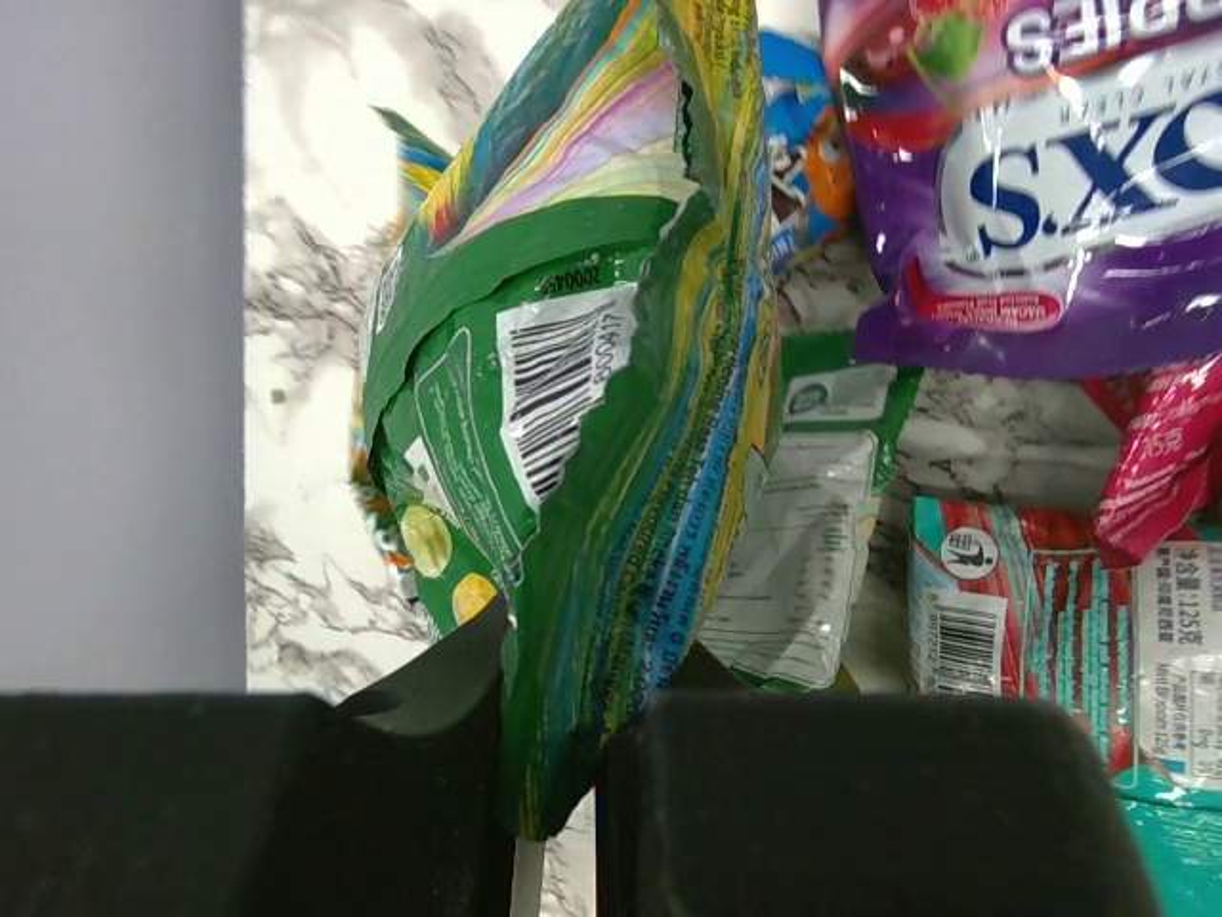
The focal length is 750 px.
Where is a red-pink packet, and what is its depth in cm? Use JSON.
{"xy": [1165, 409], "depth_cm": 14.2}
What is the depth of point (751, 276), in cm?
9.8
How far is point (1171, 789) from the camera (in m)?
0.143
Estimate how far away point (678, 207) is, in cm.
8.3
